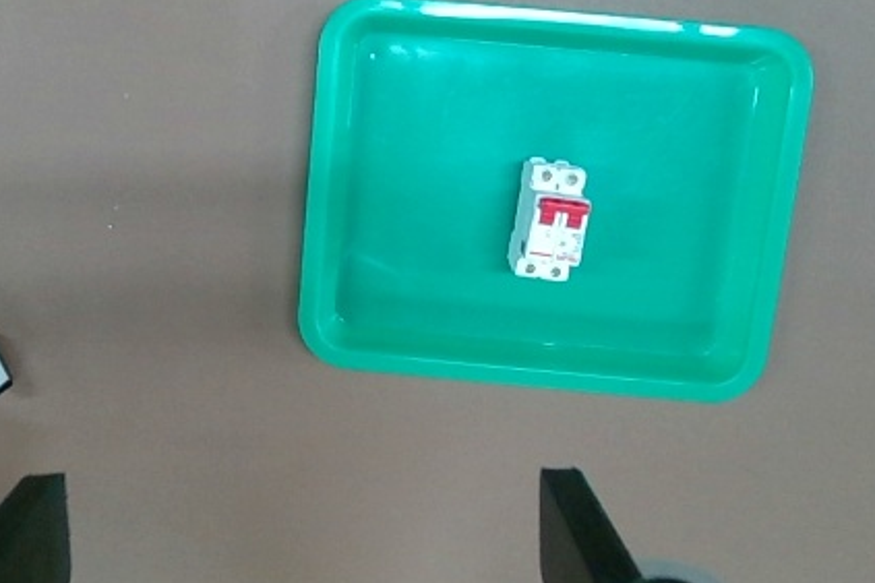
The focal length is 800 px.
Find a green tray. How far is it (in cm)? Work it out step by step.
Location: (679, 116)
Endpoints: (310, 177), (788, 219)
Size in pixels = √((788 - 310)² + (219 - 177)²) = 480 px
Real size ≈ 33.4 cm
Depth = focal length · real size / size in pixels = 800 · 33.4 / 480 = 55.7 cm
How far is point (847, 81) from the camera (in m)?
0.56
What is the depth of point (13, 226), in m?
0.60
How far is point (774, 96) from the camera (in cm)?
54.9
